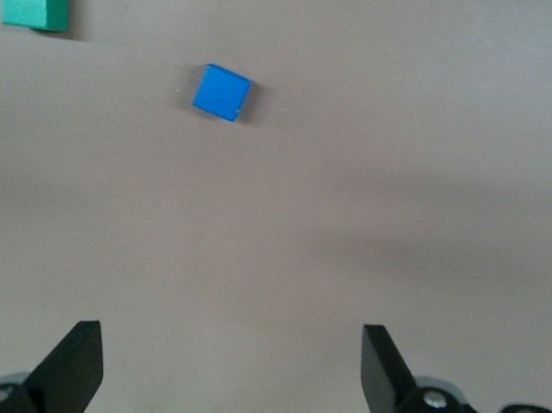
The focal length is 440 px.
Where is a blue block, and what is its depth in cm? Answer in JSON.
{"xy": [223, 88], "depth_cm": 49.1}
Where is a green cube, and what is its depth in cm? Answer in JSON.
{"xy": [32, 2], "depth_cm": 46.2}
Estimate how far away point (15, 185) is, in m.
0.566
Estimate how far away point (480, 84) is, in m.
0.529
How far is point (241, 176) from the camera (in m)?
0.561
